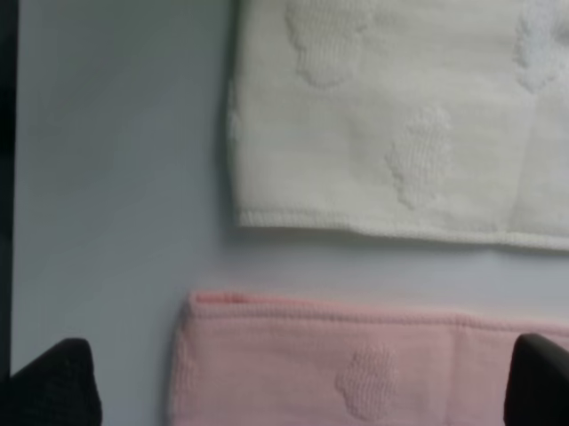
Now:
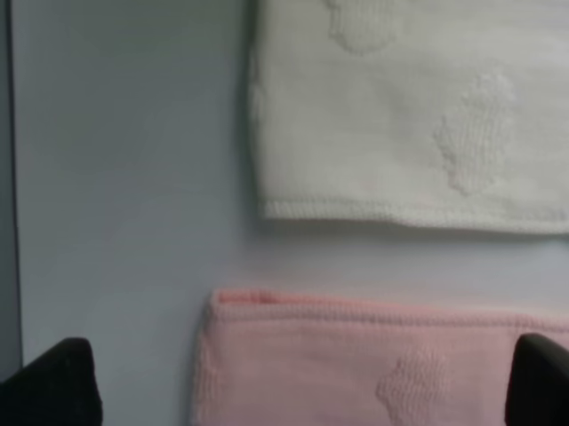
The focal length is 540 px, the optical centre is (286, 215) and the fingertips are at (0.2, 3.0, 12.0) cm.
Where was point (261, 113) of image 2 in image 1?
[238, 135]
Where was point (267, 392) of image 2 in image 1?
[238, 384]
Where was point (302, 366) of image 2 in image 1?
[270, 359]
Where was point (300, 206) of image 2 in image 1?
[271, 216]
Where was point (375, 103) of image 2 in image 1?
[335, 129]
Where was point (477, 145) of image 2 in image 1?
[421, 166]
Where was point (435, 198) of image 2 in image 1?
[386, 211]
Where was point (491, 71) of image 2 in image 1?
[431, 105]
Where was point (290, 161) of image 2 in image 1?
[263, 177]
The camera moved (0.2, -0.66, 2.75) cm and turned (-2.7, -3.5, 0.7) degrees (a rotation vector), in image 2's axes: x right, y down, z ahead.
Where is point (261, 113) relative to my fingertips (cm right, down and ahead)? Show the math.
In image 1: (238, 135)
Lens distortion: small
Without the rotation = (238, 135) rotated by (2.7, 3.5, -0.7) degrees = (270, 110)
Shift in x = 270 - 261 = 9 px, too small to triangulate
Depth ~ 17.7 cm
Right of the camera = (x - centre x) * depth / focal length = (261 - 286) * 17.7 / 540 = -0.8 cm
Down from the camera = (y - centre y) * depth / focal length = (113 - 215) * 17.7 / 540 = -3.3 cm
From the fingertips = (right, down, depth) - fingertips = (-0.8, -3.3, 17.7) - (0.2, 3.0, 12.0) = (-1.0, -6.3, 5.7) cm
Between the fingers? no
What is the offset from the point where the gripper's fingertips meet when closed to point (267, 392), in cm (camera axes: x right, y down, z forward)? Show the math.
In image 1: (238, 384)
Lens distortion: small
Without the rotation = (238, 384) rotated by (2.7, 3.5, -0.7) degrees = (273, 356)
Shift in y = 356 - 392 = -36 px
Pixels from centre = 356 - 215 = 141 px
Depth = (focal length * move down - pixels from centre * move ahead) / shift = (540 * (-0.66) - 141 * 2.75) / (-36) = (-356.4 - 387.75) / (-36) = -744.15 / (-36) = 20.7 cm
Right of the camera = (x - centre x) * depth / focal length = (267 - 286) * 20.7 / 540 = -0.7 cm
Down from the camera = (y - centre y) * depth / focal length = (392 - 215) * 20.7 / 540 = 6.8 cm
From the fingertips = (right, down, depth) - fingertips = (-0.7, 6.8, 20.7) - (0.2, 3.0, 12.0) = (-0.9, 3.8, 8.7) cm
Between the fingers? no
